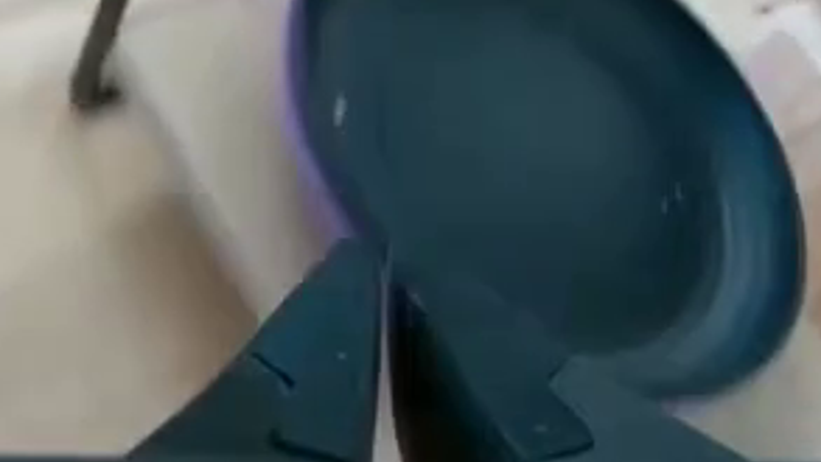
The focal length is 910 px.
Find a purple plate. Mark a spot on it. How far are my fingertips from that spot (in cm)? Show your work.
Where the fingertips would meet: at (393, 280), depth ≈ 11.0 cm
Purple plate: at (304, 110), depth ≈ 26.1 cm
Forward = object depth − fingertip depth = 26.1 − 11.0 = 15.1 cm
Right of the fingertips ≈ -1.2 cm
Down from the fingertips ≈ -2.2 cm
Straight-line distance = √(forward² + right² + down²) = √(15.1² + (-1.2)² + (-2.2)²) = 15.3 cm
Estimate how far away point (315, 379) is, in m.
0.069
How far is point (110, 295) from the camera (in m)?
0.292
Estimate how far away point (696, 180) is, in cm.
33.3
